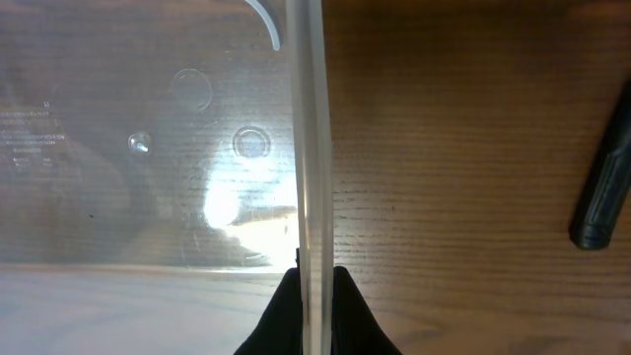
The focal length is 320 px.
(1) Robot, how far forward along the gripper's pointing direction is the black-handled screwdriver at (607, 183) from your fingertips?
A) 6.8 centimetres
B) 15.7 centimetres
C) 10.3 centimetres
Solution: A
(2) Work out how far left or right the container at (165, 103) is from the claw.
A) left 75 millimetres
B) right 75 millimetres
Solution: A
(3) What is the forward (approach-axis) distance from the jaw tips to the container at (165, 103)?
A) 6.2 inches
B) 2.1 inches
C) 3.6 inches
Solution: C
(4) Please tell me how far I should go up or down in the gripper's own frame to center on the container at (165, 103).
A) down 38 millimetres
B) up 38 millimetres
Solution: B
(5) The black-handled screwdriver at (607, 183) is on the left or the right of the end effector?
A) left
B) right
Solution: B
